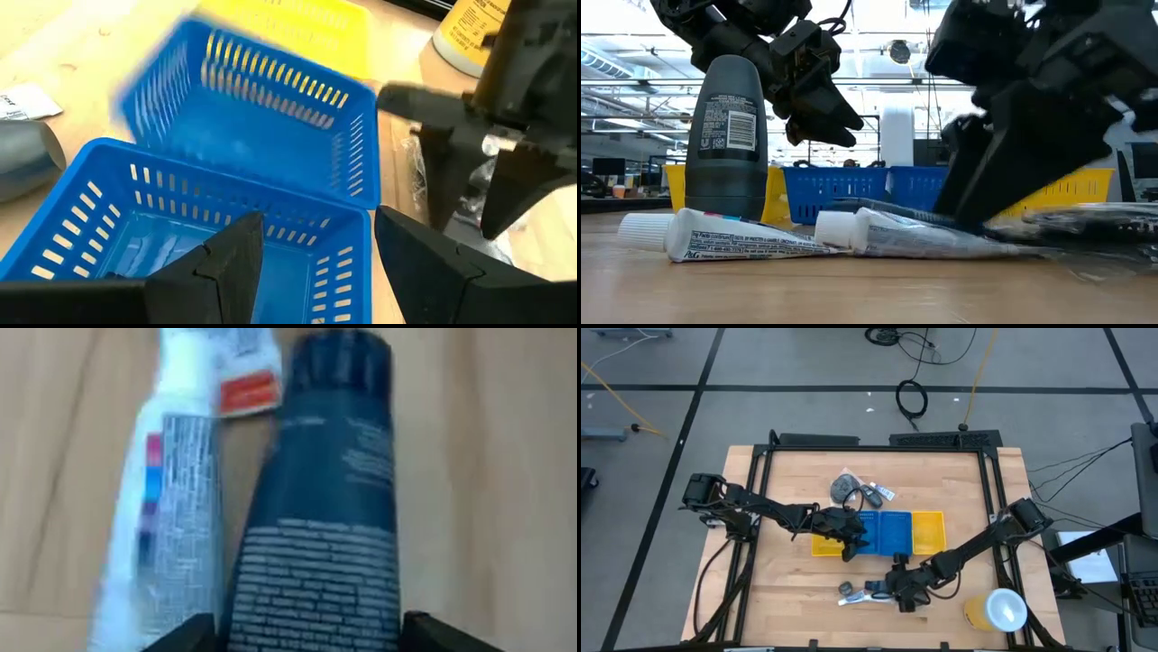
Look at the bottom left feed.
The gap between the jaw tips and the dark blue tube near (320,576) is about 1.5 centimeters.
